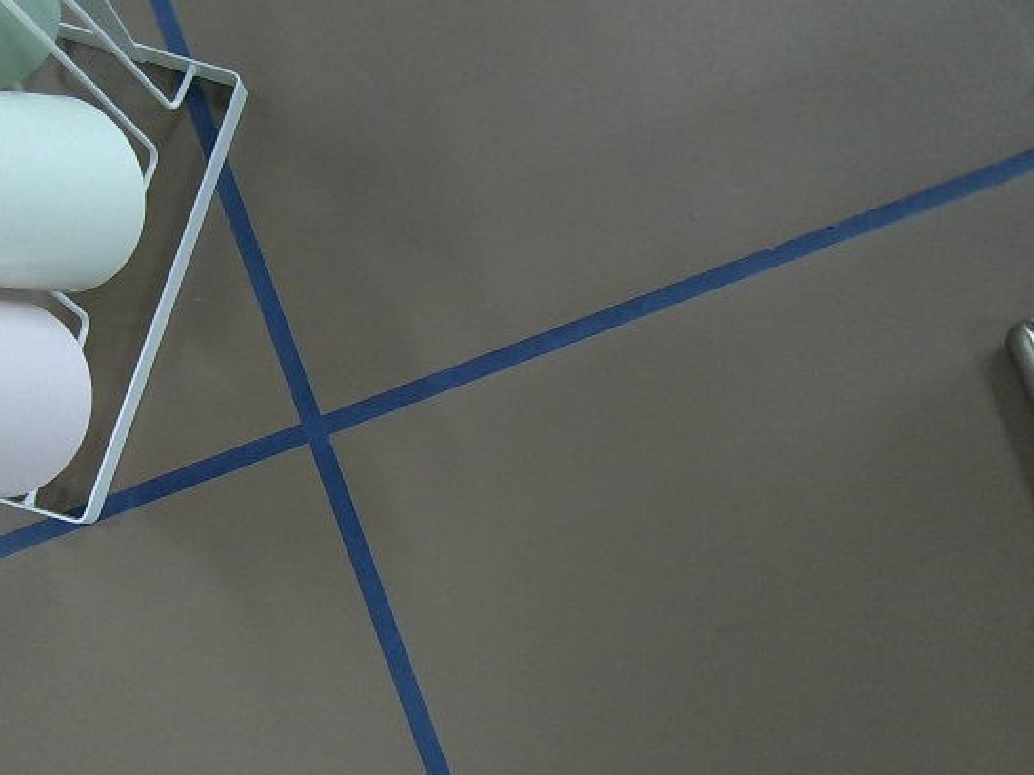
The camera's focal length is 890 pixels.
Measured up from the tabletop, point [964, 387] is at 0.00 m.
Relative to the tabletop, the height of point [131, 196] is 0.10 m.
